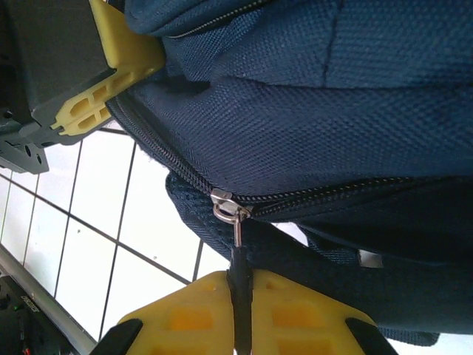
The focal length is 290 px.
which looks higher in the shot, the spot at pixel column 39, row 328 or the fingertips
the fingertips
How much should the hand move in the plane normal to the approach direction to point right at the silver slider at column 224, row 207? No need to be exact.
1 centimetre to the left and 2 centimetres up
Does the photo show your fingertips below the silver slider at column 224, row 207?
yes
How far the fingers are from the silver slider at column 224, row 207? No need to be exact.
3 centimetres
